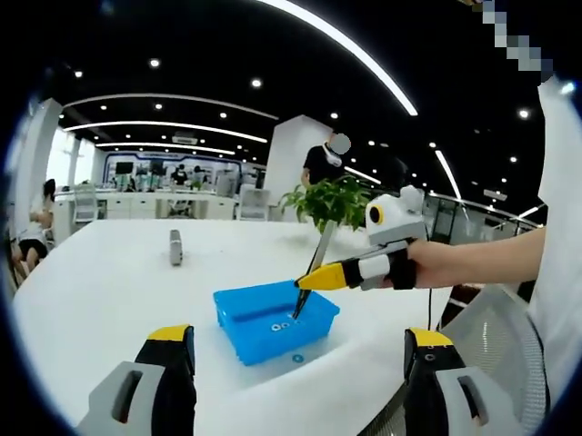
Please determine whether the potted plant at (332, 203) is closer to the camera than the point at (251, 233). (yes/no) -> yes
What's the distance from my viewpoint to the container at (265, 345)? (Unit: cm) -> 20.3 cm
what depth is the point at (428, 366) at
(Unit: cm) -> 5.4 cm
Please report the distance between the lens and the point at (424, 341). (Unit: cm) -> 7.6 cm
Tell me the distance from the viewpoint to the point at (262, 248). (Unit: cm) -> 69.8 cm
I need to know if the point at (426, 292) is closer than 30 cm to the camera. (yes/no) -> no
